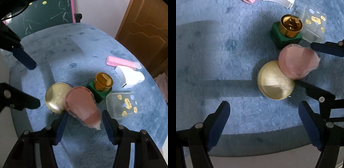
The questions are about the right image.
lens-to-round gold tin at pixel (275,84) distance ... 0.141 meters.
the pink heart-shaped box at pixel (297,63) depth value ... 0.135 meters.
the round gold tin at pixel (275,84) width ... 0.051 meters.
measured distance the pink heart-shaped box at pixel (297,63) to the round gold tin at pixel (275,84) ... 0.039 meters.
depth to the gold cap at pixel (288,29) ... 0.126 meters.
